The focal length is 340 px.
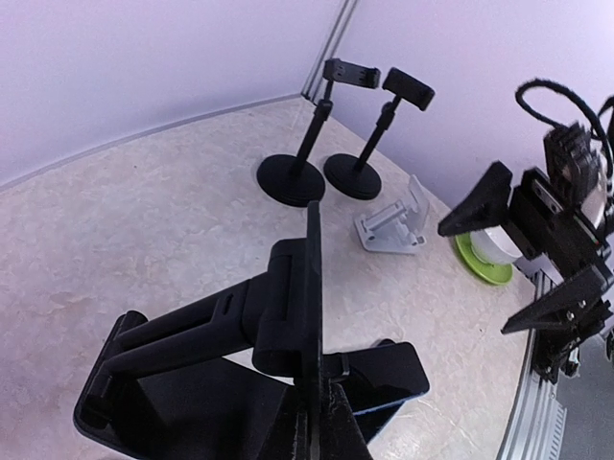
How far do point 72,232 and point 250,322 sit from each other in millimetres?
360

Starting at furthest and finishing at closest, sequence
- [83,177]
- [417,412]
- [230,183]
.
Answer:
1. [230,183]
2. [83,177]
3. [417,412]

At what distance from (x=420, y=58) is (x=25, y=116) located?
740 millimetres

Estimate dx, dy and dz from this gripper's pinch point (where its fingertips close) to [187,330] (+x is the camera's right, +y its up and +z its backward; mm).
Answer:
(-41, 18, -10)

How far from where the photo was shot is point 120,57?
387mm

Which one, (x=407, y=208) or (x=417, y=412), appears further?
(x=407, y=208)

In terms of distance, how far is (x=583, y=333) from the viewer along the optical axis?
0.429 m

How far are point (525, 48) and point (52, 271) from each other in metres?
0.842

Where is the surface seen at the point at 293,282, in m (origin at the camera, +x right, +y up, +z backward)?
(-0.004, -0.014, -0.092)

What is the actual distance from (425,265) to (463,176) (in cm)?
30.6

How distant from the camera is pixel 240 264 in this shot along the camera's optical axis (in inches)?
15.80

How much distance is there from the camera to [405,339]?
0.410 meters

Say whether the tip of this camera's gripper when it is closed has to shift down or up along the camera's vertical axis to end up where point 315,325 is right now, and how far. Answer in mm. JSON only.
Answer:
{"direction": "up", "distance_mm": 28}

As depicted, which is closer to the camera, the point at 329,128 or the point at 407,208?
the point at 407,208

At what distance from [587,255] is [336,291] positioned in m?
0.299

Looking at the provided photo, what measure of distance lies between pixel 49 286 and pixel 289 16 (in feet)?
2.041

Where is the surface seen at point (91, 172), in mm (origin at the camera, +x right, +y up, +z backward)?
(-303, 81, -403)

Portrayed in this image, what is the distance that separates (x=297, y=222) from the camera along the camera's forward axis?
0.484 m

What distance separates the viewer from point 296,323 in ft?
0.271

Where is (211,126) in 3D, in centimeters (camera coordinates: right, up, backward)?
(-17.2, 18.6, -57.1)

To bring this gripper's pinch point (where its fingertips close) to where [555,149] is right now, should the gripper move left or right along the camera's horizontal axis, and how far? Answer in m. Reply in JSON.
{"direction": "right", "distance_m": 0.147}

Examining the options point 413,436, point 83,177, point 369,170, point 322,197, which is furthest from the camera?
point 369,170

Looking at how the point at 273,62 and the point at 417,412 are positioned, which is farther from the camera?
the point at 273,62

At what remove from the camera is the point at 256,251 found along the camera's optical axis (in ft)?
1.390

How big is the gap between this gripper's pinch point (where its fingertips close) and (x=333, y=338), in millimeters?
295

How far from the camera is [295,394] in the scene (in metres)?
0.084

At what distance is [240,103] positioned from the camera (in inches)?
26.87
